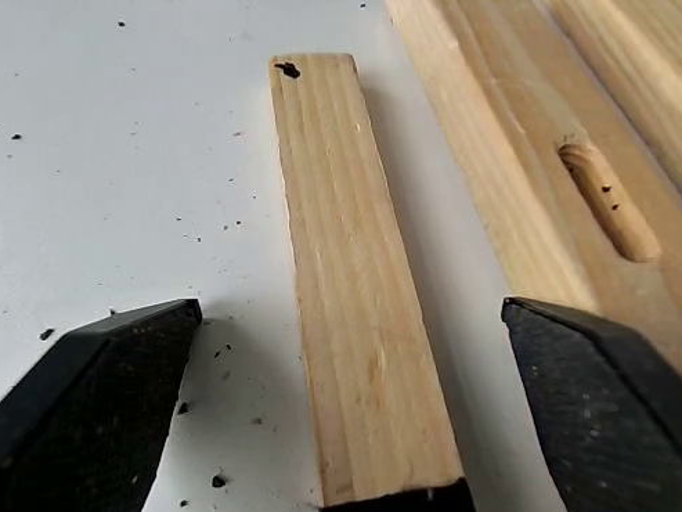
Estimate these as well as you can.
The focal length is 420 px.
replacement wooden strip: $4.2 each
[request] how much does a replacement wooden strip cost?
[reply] $4.2 each
[request] How far is the longer slotted pale wooden leg at x=533, y=130 from where the picture was taken, in cm? Answer in a sentence.
[reply] It's roughly 10 centimetres from the lens.
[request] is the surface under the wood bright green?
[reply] no, it's pale grey or white
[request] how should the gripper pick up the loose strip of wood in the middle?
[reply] grip it by its long sides
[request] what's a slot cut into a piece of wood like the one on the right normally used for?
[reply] it usually takes the end of another piece so the two can be joined together.
